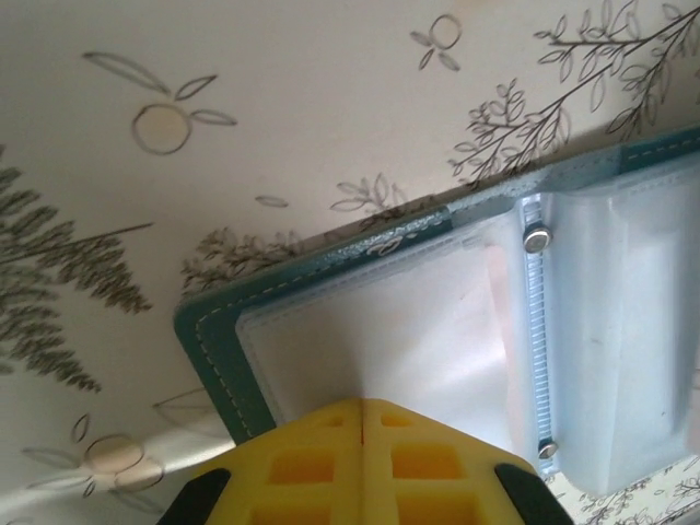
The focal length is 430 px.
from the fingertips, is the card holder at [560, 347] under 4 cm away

no

